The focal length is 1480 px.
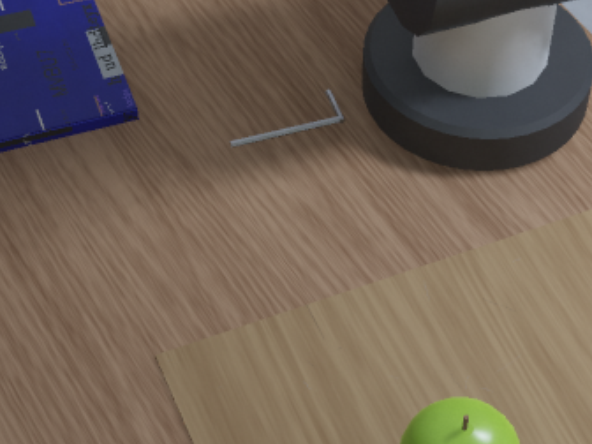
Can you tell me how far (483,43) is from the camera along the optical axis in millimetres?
824

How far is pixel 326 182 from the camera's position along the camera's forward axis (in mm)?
862

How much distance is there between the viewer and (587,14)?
2.07 metres

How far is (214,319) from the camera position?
799 millimetres

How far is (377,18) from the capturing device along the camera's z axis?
900 millimetres

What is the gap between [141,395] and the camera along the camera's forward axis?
0.77 meters

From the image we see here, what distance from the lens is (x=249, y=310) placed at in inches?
31.59

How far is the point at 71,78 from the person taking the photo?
0.90 metres
